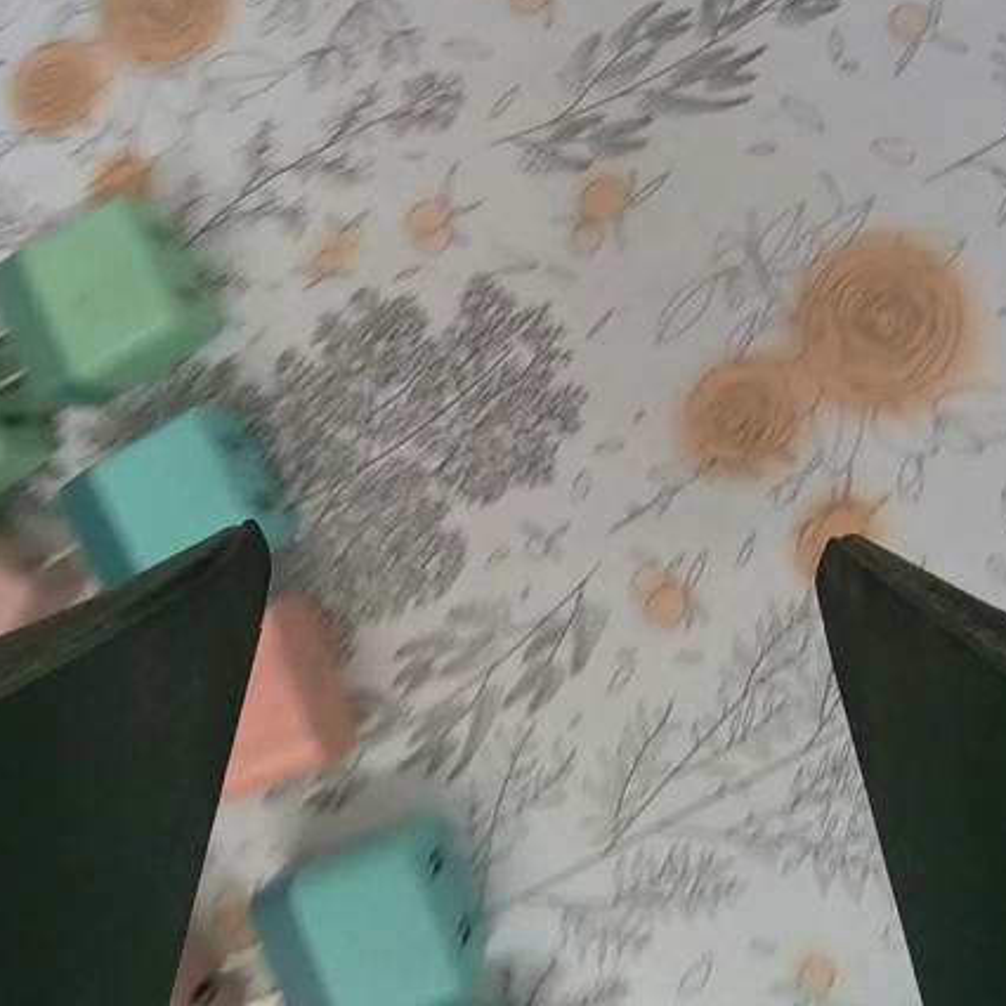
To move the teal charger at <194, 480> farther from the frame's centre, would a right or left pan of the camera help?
right
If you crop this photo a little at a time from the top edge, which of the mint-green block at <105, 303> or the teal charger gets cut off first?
the mint-green block
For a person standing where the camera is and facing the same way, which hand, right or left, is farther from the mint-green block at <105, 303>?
right
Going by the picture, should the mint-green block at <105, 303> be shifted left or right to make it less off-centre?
right
